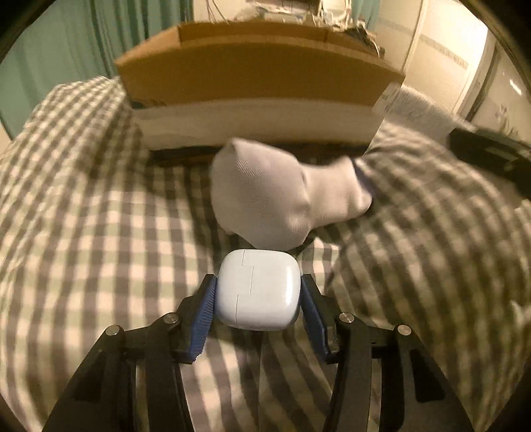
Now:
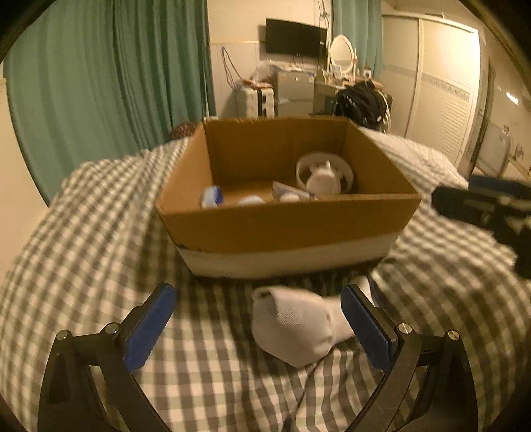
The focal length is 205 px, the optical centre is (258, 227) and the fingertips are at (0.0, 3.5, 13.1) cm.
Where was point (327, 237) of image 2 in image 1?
[296, 91]
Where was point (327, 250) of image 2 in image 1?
[299, 111]
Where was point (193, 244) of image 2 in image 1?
[149, 96]
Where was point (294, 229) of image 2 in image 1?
[258, 73]
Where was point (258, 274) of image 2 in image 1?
[223, 139]
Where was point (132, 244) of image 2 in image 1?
[92, 136]
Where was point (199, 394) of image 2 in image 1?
[140, 279]
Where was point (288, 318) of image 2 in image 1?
[251, 164]
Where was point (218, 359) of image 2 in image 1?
[170, 240]
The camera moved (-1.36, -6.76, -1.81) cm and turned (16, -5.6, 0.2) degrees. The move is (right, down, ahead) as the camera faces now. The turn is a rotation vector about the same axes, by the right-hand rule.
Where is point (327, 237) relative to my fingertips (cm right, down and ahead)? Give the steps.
In image 1: (296, 91)
Lens distortion: too large to triangulate
Estimated depth ~ 15.6 cm
Right of the camera ~ 5.5 cm
Down from the camera ~ 0.8 cm
From the fingertips = (right, down, depth) - fingertips = (5.5, 0.8, 15.6) - (0.0, 3.5, 13.1) = (5.5, -2.7, 2.5) cm
Is that point where the fingertips would close? no
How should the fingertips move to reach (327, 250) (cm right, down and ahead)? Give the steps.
In image 1: (299, 111)
Lens distortion: too large to triangulate
Estimated depth ~ 16.9 cm
Right of the camera ~ 6.0 cm
Down from the camera ~ 1.9 cm
From the fingertips = (right, down, depth) - fingertips = (6.0, 1.9, 16.9) - (0.0, 3.5, 13.1) = (6.0, -1.6, 3.8) cm
Is that point where the fingertips would close? no
